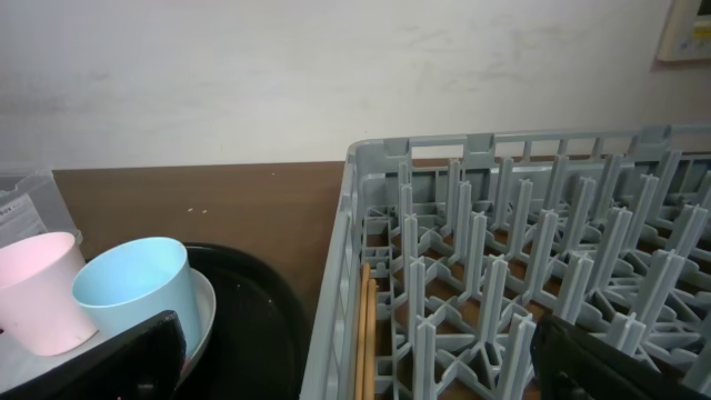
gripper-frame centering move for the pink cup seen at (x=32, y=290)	Left 232 mm / down 96 mm.
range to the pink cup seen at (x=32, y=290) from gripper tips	285 mm.
